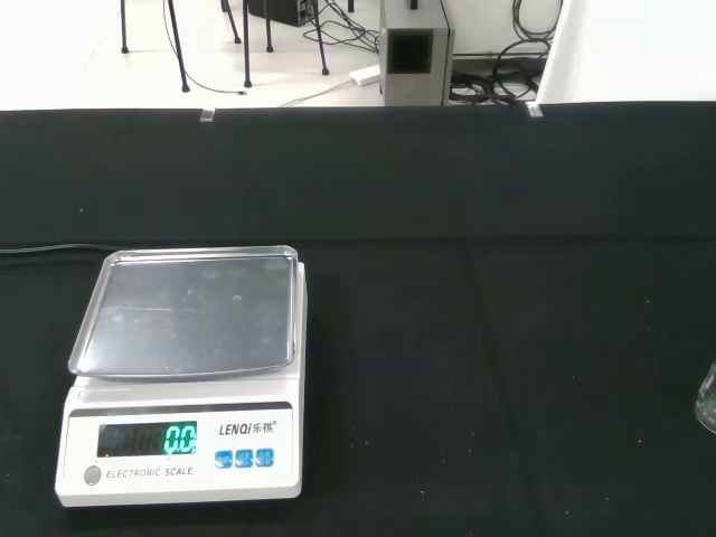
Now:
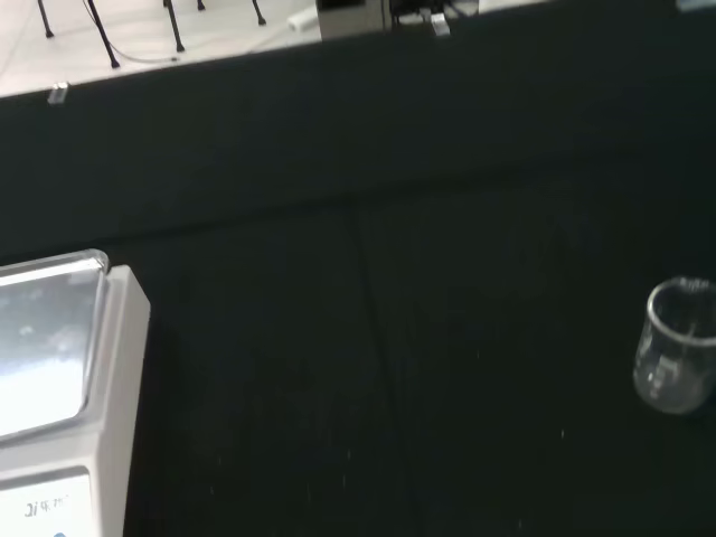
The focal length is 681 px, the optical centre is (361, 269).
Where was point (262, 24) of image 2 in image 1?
[325, 73]
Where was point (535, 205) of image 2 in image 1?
[618, 268]
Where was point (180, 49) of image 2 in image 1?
[248, 84]
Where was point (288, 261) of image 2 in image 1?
[415, 280]
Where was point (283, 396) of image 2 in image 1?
[418, 382]
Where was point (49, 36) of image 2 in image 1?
[125, 52]
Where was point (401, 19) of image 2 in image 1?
[453, 90]
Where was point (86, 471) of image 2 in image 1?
[290, 406]
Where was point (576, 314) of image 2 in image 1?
[653, 356]
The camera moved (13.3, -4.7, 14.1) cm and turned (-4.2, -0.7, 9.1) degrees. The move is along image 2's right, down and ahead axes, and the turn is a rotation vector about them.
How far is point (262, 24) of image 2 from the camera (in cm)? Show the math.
Match in image 1: (325, 73)
Lens distortion: small
Without the rotation = (325, 73) rotated by (4.2, 0.7, -9.1) degrees = (297, 26)
Disparity in x = 297 − 262 = 35 px
Pixels from centre = 297 − 361 = -64 px
Depth = (focal length × move right − pixels from centre × move ahead) / disparity = (681 × 13.3 − (-64) × 14.1) / 35 = (9057.3 − (-902.4)) / 35 = 9959.7 / 35 = 284.6 cm
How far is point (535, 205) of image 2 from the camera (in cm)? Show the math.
Match in image 1: (618, 268)
Lens distortion: small
Without the rotation = (618, 268) rotated by (4.2, 0.7, -9.1) degrees = (621, 176)
Disparity in x = 621 − 535 = 86 px
Pixels from centre = 621 − 361 = 260 px
Depth = (focal length × move right − pixels from centre × move ahead) / disparity = (681 × 13.3 − 260 × 14.1) / 86 = (9057.3 − 3666) / 86 = 5391.3 / 86 = 62.7 cm
